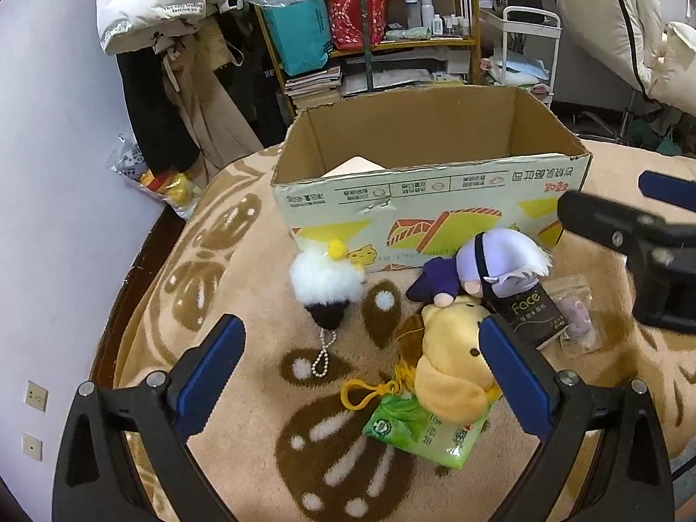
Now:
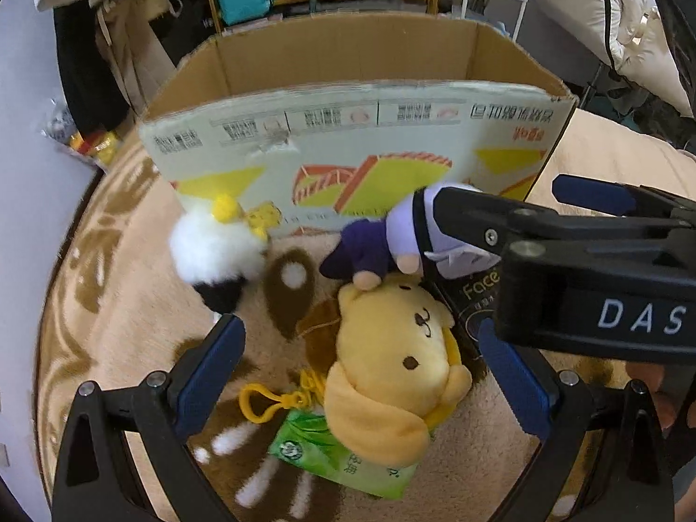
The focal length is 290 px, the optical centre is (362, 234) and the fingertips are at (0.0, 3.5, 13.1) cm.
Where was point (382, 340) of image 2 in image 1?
[456, 337]
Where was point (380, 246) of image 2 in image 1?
[452, 275]
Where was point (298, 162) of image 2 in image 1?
[394, 217]
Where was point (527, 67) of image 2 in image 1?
[555, 126]
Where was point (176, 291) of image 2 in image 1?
[285, 312]
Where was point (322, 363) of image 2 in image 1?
[413, 356]
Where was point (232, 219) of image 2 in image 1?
[341, 257]
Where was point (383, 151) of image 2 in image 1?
[453, 208]
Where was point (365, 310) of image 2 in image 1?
[443, 319]
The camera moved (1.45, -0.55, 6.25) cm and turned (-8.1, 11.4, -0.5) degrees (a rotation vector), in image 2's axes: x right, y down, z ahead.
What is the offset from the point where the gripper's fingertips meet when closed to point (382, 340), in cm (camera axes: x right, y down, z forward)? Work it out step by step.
Same point in image 1: (456, 337)
Lens distortion: too large to triangulate
Depth ≈ 11.7 cm
Right of the camera ≈ 0.8 cm
Down from the camera ≈ 4.5 cm
Offset = (right, down, depth) - fingertips = (0.8, 4.5, 11.7) - (0.0, 3.5, 13.1) = (0.8, 1.0, -1.4) cm
Between the fingers? yes
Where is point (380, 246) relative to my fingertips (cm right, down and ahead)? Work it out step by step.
Same point in image 1: (452, 275)
Lens distortion: too large to triangulate
Depth ≈ 14.7 cm
Right of the camera = (x - centre x) * depth / focal length = (380 - 362) * 14.7 / 290 = 0.9 cm
Down from the camera = (y - centre y) * depth / focal length = (246 - 234) * 14.7 / 290 = 0.6 cm
Offset = (right, down, depth) - fingertips = (0.9, 0.6, 14.7) - (0.0, 3.5, 13.1) = (0.9, -2.9, 1.6) cm
Between the fingers? no
